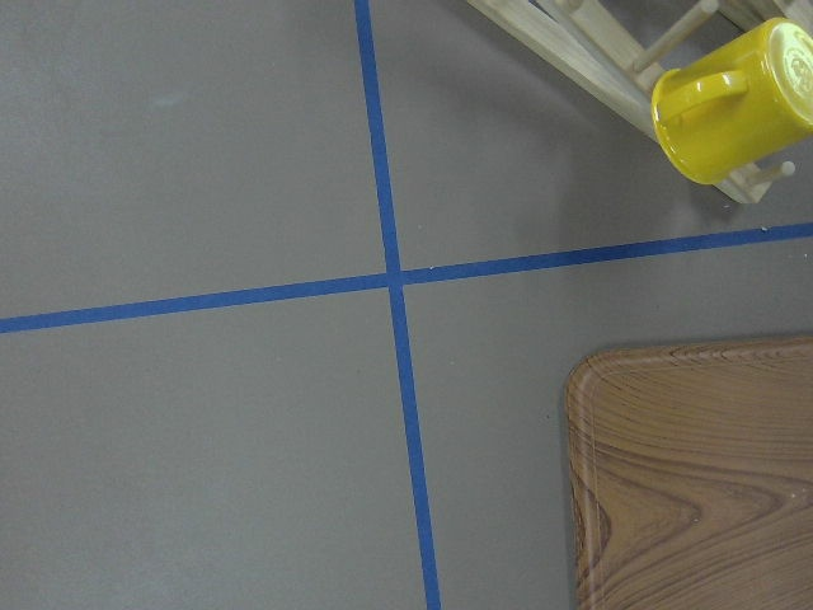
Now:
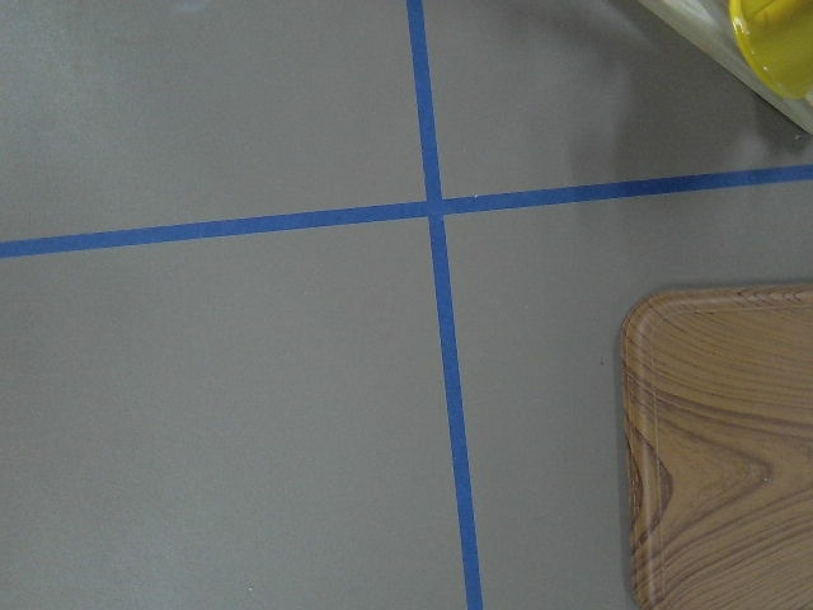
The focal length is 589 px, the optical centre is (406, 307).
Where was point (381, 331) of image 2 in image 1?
[348, 391]
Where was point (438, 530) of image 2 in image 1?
[403, 568]
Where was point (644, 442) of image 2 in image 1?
[585, 489]
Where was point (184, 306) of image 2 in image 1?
[170, 373]
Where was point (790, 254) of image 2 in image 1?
[720, 315]
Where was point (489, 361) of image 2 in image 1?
[446, 417]
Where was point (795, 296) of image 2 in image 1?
[722, 355]
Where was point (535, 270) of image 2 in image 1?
[486, 333]
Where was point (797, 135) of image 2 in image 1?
[726, 204]
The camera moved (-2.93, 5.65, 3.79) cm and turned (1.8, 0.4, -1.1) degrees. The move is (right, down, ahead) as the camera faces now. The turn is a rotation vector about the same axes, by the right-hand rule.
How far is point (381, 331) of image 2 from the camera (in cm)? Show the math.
Match in image 1: (348, 391)
Lens distortion: small
With the camera's turn undone = (348, 391) rotated by (-1.8, -0.4, 1.1) degrees = (342, 409)
Parallax in y = 409 − 331 = 78 px
Pixels from centre = 409 − 307 = 102 px
Depth = (focal length × move down − pixels from centre × move ahead) / parallax = (589 × 5.65 − 102 × 3.79) / 78 = (3327.85 − 386.58) / 78 = 2941.27 / 78 = 37.7 cm
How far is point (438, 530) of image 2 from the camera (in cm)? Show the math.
Match in image 1: (403, 568)
Lens distortion: small
With the camera's turn undone = (403, 568) rotated by (-1.8, -0.4, 1.1) degrees = (394, 590)
Parallax in y = 590 − 530 = 60 px
Pixels from centre = 590 − 307 = 283 px
Depth = (focal length × move down − pixels from centre × move ahead) / parallax = (589 × 5.65 − 283 × 3.79) / 60 = (3327.85 − 1072.57) / 60 = 2255.28 / 60 = 37.6 cm
